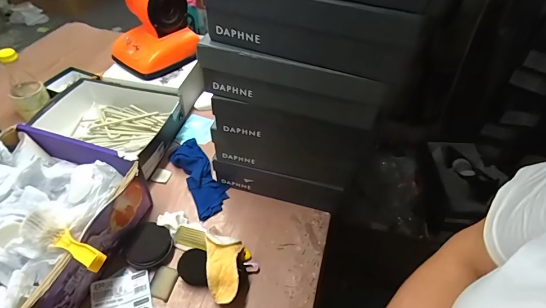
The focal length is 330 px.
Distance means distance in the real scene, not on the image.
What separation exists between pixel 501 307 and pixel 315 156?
16.93 inches

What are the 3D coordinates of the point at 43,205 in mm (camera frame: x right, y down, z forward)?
(-419, 93, 599)

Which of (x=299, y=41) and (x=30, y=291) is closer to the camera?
(x=299, y=41)

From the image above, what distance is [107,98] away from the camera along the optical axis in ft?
3.034

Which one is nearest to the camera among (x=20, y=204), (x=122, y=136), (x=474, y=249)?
(x=474, y=249)

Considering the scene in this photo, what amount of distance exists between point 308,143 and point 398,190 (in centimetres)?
73.2

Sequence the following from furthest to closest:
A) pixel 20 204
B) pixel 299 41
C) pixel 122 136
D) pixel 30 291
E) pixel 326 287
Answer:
1. pixel 326 287
2. pixel 122 136
3. pixel 20 204
4. pixel 30 291
5. pixel 299 41

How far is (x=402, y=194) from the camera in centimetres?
120.3

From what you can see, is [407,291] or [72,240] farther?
[72,240]

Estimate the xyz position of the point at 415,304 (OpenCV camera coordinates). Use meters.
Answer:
(0.157, 0.165, 0.361)

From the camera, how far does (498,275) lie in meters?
0.248

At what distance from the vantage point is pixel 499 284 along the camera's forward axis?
24.3 centimetres

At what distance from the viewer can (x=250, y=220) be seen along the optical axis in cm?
73.8

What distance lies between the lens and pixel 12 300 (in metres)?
0.522

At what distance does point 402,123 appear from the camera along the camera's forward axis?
1230 mm

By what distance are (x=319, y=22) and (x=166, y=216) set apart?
1.613ft

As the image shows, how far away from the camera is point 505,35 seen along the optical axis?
111.2 centimetres

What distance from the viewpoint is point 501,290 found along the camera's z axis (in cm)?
23.8

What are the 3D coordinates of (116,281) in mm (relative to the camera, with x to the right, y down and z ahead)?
(-295, 240, 618)

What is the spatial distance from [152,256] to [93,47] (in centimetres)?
92.1

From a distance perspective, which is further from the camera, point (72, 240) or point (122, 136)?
point (122, 136)

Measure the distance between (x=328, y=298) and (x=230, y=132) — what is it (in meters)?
1.170

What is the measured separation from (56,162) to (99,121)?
0.667ft
